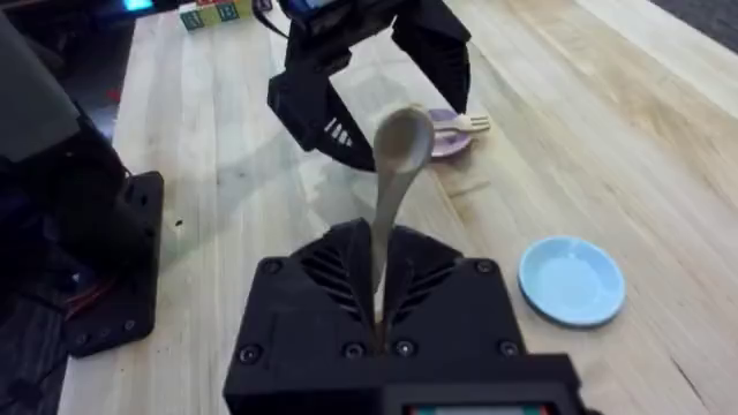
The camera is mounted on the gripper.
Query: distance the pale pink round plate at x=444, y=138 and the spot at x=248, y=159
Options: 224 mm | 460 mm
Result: 224 mm
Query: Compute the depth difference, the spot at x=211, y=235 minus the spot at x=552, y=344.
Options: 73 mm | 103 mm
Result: 103 mm
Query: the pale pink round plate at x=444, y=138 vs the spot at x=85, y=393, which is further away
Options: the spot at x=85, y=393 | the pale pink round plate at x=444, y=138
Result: the pale pink round plate at x=444, y=138
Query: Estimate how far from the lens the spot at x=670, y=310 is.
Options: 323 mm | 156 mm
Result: 323 mm
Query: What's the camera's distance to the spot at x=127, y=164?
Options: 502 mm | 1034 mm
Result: 502 mm
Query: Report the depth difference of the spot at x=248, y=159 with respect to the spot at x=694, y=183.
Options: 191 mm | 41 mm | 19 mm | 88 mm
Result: 88 mm
